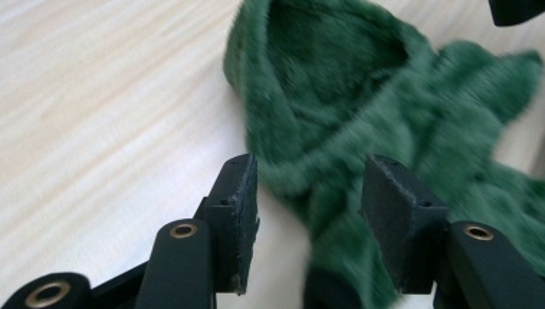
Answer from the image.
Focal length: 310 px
[request] The green garment at pixel (380, 122) is how far from the camera?
[reply] 15.4 cm
[request] How far would I have to move to get from the spot at pixel (462, 269) to the green garment at pixel (380, 122) in a straight line?
[reply] 10.4 cm
[request] If you measured from the camera, would the spot at pixel (245, 236) or the spot at pixel (156, 158) be closer?
[reply] The spot at pixel (245, 236)
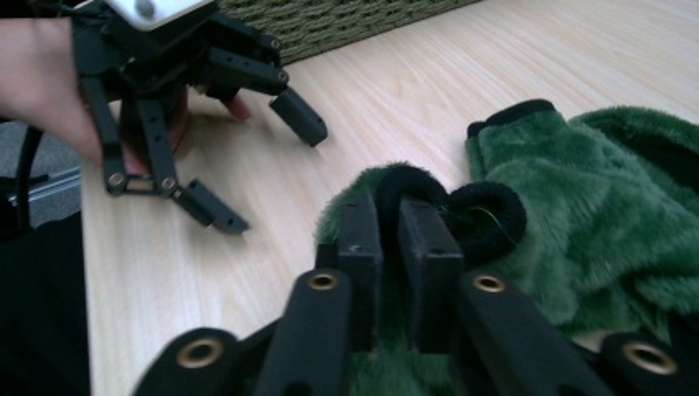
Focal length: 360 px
[request] The green plush toy at pixel (594, 215) is how far from the camera?
[reply] 15.2 cm
[request] How far would I have to move to get from the green plush toy at pixel (594, 215) to the spot at pixel (287, 111) in a straight line?
[reply] 18.0 cm
[request] If you measured from the camera, would the spot at pixel (656, 60) or the spot at pixel (256, 207) be closer?
[reply] The spot at pixel (256, 207)
